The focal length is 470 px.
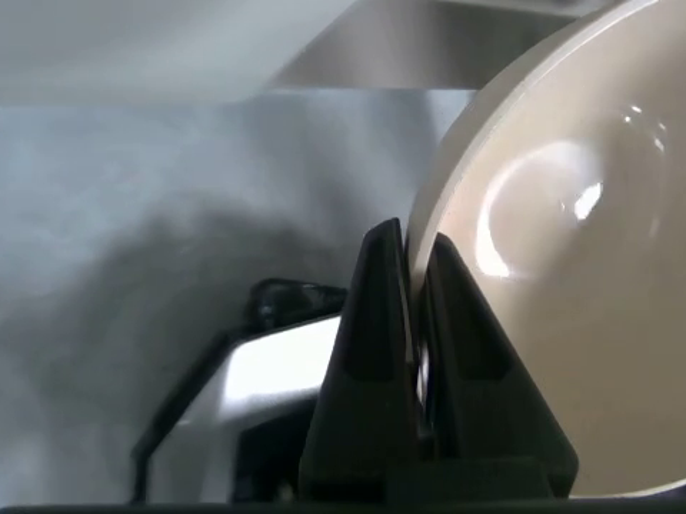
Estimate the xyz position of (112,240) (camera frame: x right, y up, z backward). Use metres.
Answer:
(-0.309, 0.022, -0.645)

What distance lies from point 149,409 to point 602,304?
0.69m

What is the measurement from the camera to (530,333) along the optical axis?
183 mm

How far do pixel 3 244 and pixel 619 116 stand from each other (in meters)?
0.67

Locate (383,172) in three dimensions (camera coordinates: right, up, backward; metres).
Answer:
(0.073, 0.149, -0.821)

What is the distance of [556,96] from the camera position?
0.14 metres

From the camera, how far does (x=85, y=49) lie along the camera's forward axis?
34.4cm

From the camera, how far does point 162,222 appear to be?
0.67 m

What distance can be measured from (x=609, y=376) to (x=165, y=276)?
62.4 cm

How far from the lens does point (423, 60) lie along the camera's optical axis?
0.73 metres

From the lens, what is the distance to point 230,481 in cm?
50.3

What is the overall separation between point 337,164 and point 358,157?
42 millimetres

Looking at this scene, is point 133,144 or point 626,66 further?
point 133,144

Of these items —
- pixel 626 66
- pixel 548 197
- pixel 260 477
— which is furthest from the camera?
pixel 260 477

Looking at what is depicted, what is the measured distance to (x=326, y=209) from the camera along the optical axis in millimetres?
781

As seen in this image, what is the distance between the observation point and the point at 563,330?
0.603 feet

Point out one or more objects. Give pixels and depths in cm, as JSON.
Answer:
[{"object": "large cream bowl", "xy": [633, 284], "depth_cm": 18.1}]

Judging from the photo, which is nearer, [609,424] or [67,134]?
[609,424]
